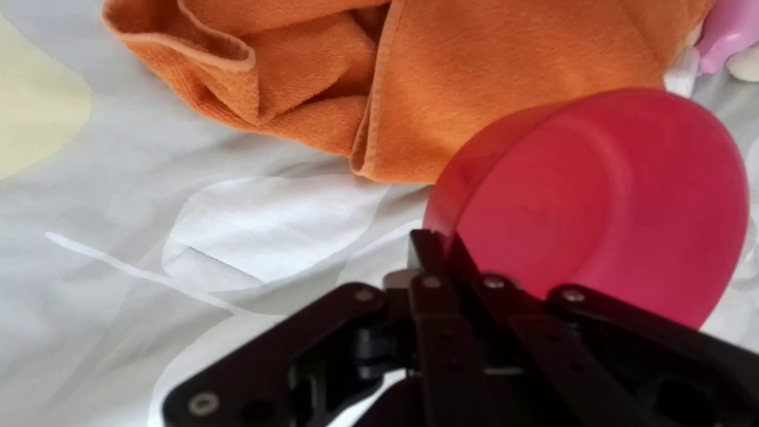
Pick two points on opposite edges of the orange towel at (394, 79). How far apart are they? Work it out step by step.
Actual size ~ 28.7 cm
Edges: (162, 79), (662, 79)
Apparent size = 662 - 162 = 500 px
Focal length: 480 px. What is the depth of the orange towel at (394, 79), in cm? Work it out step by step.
Distance from the camera = focal length * actual size / apparent size = 480 * 28.7 / 500 = 27.6 cm
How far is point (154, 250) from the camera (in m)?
0.308
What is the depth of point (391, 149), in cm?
32.1
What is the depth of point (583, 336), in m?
0.113
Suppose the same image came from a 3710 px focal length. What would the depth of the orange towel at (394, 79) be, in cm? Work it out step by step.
Distance from the camera = focal length * actual size / apparent size = 3710 * 28.7 / 500 = 213.0 cm
